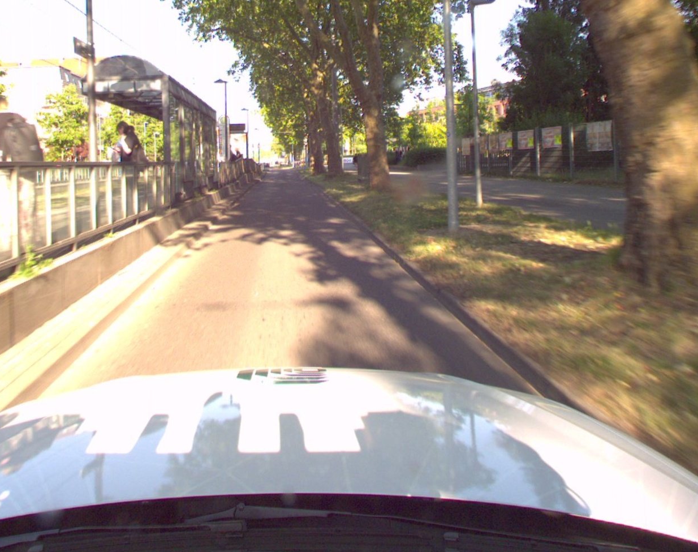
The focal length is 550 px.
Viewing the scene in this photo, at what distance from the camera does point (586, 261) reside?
587 cm

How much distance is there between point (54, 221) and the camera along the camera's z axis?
16.7 ft

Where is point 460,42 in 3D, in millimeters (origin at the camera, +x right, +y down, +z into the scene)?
(6178, -12706, 29736)

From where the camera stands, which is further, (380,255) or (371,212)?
(371,212)

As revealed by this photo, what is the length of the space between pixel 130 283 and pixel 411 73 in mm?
27855

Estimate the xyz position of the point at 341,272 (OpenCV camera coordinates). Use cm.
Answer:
(-13, -6, 734)

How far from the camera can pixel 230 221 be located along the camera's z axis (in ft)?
42.4

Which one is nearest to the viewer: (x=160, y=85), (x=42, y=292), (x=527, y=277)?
(x=42, y=292)

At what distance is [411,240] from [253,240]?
3016 mm

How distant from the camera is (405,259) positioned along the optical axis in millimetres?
7884

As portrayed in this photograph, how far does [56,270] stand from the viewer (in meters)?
4.84

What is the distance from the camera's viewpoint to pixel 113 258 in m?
6.48

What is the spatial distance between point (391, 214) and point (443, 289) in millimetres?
6117

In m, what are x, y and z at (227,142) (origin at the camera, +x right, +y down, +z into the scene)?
(-5.56, -5.89, 23.89)

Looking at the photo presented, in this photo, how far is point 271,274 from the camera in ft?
23.7

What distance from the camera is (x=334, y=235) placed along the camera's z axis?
35.0 ft

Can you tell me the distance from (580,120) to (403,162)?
1299 centimetres

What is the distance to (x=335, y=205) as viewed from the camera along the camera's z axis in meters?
16.8

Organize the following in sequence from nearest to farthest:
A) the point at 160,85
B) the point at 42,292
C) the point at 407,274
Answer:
the point at 42,292 → the point at 407,274 → the point at 160,85

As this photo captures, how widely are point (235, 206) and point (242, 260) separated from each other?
8.86 meters

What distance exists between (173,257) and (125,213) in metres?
1.02

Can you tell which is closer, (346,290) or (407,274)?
(346,290)

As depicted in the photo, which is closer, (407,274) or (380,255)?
(407,274)
